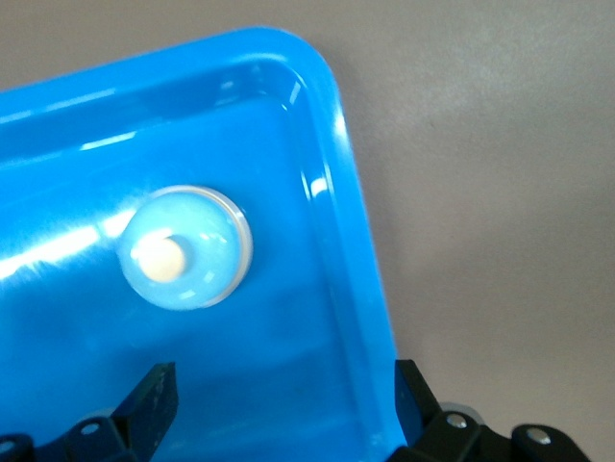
| forward distance from fingertips along the gripper's pointing direction to the tray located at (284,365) | 1.9 in. |
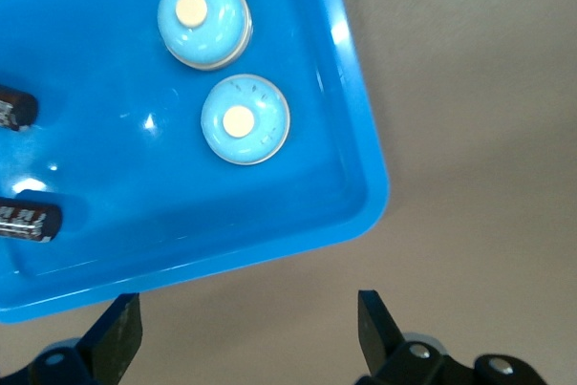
| forward distance from fingertips along the gripper's pointing direction to the tray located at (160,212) | 5.3 in. |
